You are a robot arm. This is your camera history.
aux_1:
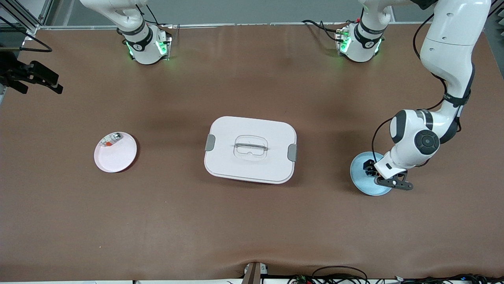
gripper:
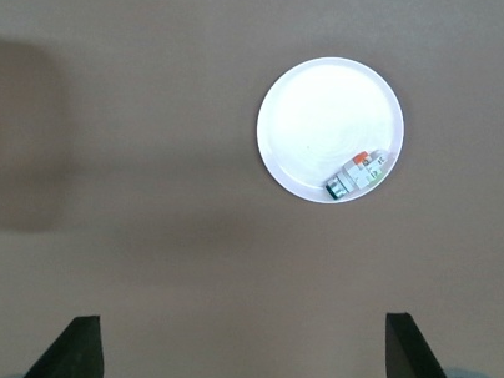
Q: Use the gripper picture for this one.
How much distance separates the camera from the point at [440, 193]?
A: Estimated at 62.3 centimetres.
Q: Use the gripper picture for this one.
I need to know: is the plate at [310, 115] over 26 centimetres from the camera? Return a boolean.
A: True
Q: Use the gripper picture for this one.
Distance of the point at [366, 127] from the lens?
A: Roughly 60.9 centimetres.
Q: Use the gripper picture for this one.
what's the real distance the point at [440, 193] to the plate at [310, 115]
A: That's roughly 20.0 centimetres.
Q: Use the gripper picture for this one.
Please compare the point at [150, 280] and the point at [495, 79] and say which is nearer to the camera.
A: The point at [495, 79], by the look of it.
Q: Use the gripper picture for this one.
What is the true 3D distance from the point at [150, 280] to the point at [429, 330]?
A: I get 39.0 centimetres.
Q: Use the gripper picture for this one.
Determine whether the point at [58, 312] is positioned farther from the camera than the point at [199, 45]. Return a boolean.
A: True
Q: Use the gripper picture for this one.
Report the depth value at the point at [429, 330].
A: Its depth is about 66.7 centimetres.
